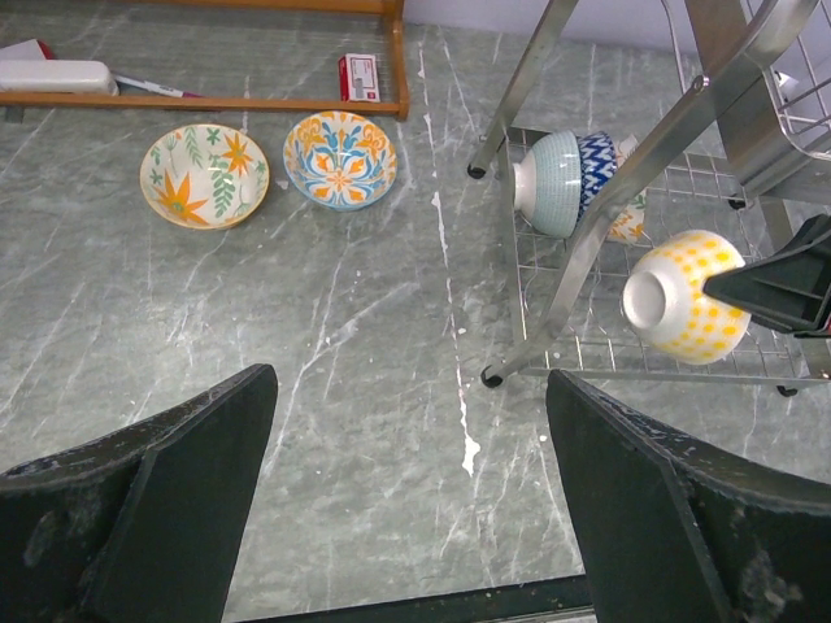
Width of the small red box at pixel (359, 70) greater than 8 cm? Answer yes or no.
no
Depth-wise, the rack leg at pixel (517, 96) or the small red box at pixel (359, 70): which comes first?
the rack leg
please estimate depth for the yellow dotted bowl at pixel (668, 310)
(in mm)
423 mm
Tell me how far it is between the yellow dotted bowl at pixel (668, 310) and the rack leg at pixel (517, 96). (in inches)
10 in
